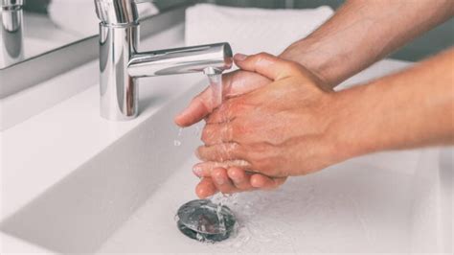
Along the optical axis, the white towel at (251,27) is offset behind the drain cover at (205,220) by 26.6 cm.
The faucet spout at (181,60) sits 91.9 cm from the camera.
Comparing the point at (251,137) with the point at (72,57), the object at greater depth is the point at (72,57).
The z-distance from the camera to the faucet base at (118,72) is 97.3 cm.
Measured in 3D, the distance from the faucet spout at (181,60) to the white towel at (251,27) is 33.3 cm.
The depth of the point at (328,52) is 102.4 cm.
